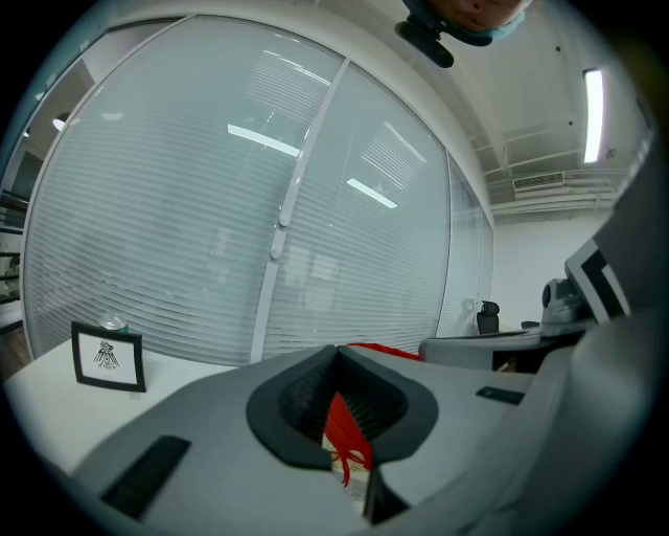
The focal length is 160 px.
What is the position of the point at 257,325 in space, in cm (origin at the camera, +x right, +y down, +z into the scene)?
(-20.5, 16.0, 38.6)

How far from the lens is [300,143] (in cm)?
44.4

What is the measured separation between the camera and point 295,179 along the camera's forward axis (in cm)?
43.1

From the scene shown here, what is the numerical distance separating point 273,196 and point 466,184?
1.92 metres

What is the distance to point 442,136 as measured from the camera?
101.9 cm

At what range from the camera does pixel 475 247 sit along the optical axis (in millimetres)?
1318

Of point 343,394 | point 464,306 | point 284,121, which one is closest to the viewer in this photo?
point 343,394

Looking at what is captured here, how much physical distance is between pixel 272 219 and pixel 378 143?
2.027ft

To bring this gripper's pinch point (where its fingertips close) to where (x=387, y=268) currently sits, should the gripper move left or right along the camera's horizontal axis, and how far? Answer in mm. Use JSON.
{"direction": "right", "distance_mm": 214}

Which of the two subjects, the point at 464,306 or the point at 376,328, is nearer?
the point at 376,328

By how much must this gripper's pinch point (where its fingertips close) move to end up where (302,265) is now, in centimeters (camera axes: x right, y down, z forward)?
(-10.0, -5.5, 34.7)

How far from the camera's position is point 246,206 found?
0.38 m

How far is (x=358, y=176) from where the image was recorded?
1.818ft

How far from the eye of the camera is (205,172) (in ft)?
1.04

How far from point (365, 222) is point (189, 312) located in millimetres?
621

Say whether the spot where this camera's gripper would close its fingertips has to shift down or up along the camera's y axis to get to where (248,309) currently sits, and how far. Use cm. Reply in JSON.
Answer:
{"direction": "down", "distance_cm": 6.4}

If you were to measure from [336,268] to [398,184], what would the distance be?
526 mm

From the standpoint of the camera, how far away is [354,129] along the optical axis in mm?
547

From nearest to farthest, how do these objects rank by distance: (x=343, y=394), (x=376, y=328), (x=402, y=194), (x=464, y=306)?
(x=343, y=394) → (x=376, y=328) → (x=402, y=194) → (x=464, y=306)

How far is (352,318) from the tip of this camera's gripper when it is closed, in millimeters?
466

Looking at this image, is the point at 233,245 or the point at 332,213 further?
the point at 332,213

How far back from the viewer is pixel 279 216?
1.351ft

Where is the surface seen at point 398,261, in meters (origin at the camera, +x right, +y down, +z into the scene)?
(0.289, -0.021, 0.669)

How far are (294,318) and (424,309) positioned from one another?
2.390 ft

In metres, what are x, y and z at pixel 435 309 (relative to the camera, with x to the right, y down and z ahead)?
(0.635, 0.271, 0.866)

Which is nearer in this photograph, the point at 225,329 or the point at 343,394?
the point at 343,394

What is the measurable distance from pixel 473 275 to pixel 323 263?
1.64m
